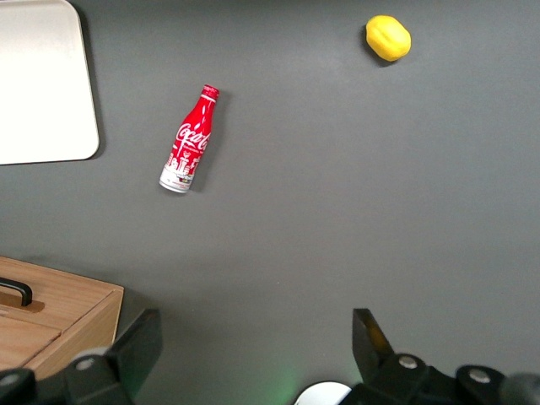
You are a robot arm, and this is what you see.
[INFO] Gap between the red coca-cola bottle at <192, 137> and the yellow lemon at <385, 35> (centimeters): 26 cm
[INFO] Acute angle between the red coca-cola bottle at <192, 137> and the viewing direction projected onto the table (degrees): 27 degrees
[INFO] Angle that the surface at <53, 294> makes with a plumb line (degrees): 2 degrees
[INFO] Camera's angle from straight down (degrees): 11 degrees
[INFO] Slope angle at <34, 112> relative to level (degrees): 1 degree
